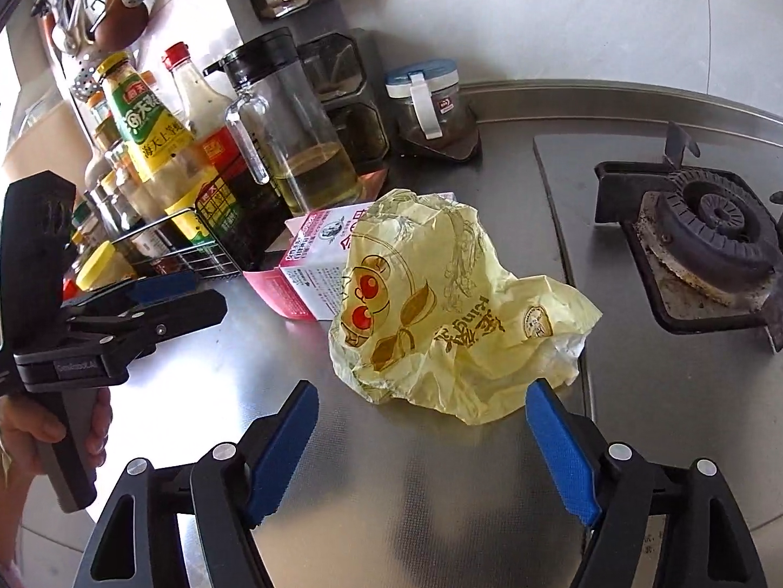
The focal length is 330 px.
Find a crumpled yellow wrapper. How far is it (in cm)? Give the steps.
Position in the image: (448, 324)
Opposite edges: (444, 413), (486, 231)
Size in pixels = √((486 − 444)² + (413 − 231)²) = 187 px
Real size ≈ 8.6 cm
Distance from the camera = focal length × real size / size in pixels = 330 × 8.6 / 187 = 15.2 cm
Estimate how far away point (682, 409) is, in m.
0.13
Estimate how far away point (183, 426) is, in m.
0.21
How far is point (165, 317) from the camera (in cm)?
12.3
